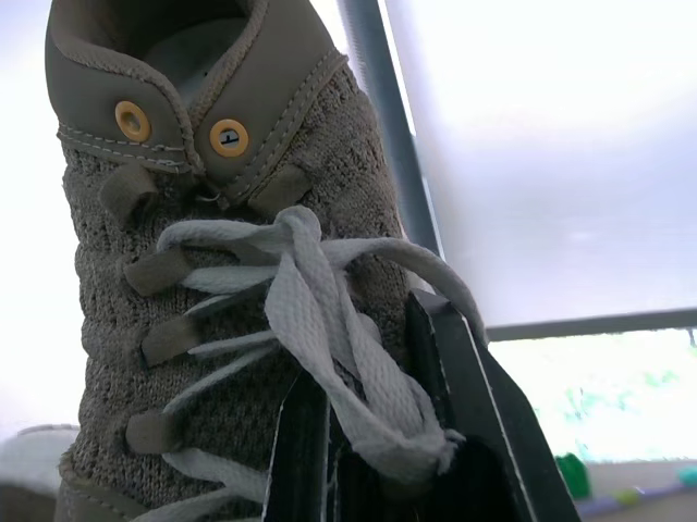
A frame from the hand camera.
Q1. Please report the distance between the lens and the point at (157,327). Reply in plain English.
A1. Approximately 9.4cm.

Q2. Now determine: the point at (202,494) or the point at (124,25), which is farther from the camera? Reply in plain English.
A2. The point at (124,25) sits farther back.

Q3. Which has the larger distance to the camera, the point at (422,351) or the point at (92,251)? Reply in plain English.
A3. the point at (92,251)

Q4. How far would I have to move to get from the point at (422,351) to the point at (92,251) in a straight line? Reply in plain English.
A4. The distance is about 8.1cm.

